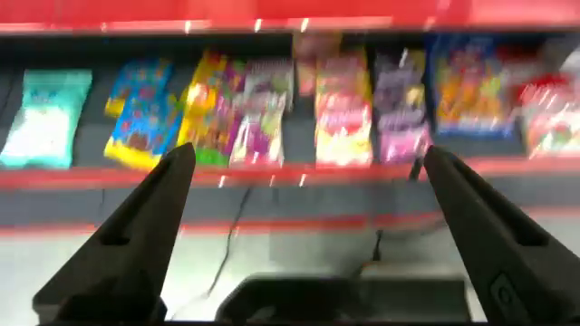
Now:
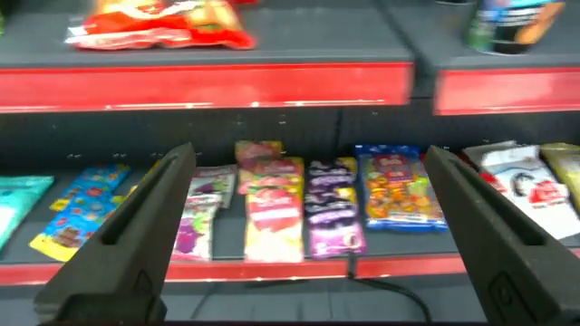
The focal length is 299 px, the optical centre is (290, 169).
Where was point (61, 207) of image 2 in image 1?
[119, 110]
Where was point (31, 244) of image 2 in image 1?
[106, 149]
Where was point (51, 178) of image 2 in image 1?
[89, 74]
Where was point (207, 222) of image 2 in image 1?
[277, 126]
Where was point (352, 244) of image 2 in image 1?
[420, 151]
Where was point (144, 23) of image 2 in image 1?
out of view
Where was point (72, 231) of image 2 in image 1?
[141, 135]
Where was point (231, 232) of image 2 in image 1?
[299, 134]
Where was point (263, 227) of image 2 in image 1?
[333, 132]
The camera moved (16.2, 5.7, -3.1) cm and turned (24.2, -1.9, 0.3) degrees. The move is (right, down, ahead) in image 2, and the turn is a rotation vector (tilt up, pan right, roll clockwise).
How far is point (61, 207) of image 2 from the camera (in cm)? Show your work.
In image 1: (119, 110)
Lens distortion: small
Corrected for the turn = (119, 110) rotated by (-24.2, 1.9, -0.3) degrees = (131, 239)
Parallax in x = 131 − 61 = 70 px
Pixels from centre = 131 − 290 = -159 px
Depth = (focal length × move right − pixels from centre × move ahead) / parallax = (299 × 16.2 − (-159) × (-3.1)) / 70 = (4843.8 − 492.9) / 70 = 4350.9 / 70 = 62.2 cm
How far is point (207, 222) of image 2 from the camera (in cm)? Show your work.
In image 1: (277, 126)
Lens distortion: small
Corrected for the turn = (277, 126) rotated by (-24.2, 1.9, -0.3) degrees = (287, 255)
Parallax in x = 287 − 207 = 80 px
Pixels from centre = 287 − 290 = -3 px
Depth = (focal length × move right − pixels from centre × move ahead) / parallax = (299 × 16.2 − (-3) × (-3.1)) / 80 = (4843.8 − 9.3) / 80 = 4834.5 / 80 = 60.4 cm
